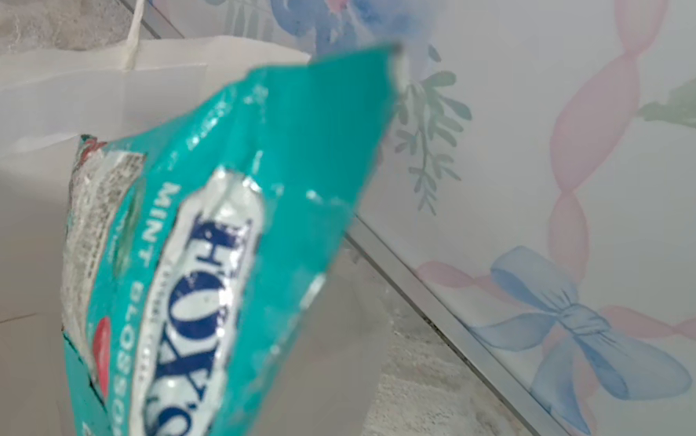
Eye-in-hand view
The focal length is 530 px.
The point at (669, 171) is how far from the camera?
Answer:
16.4 in
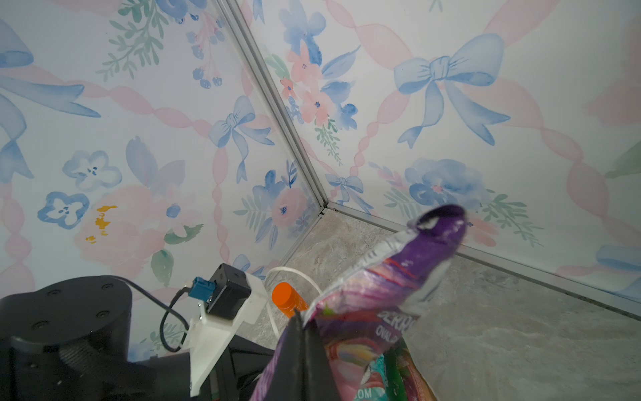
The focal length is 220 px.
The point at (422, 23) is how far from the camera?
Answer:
12.4 in
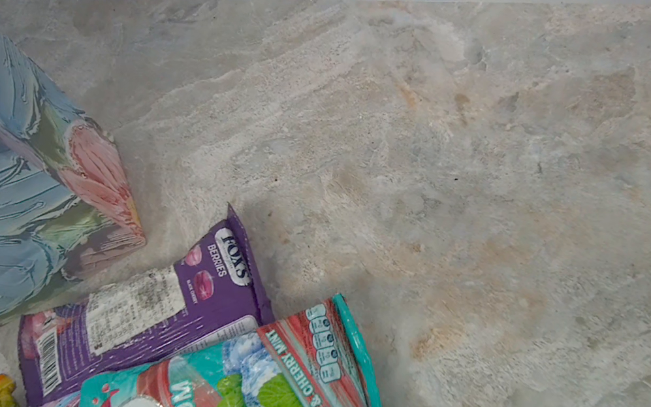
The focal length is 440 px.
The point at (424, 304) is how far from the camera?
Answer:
11.0 in
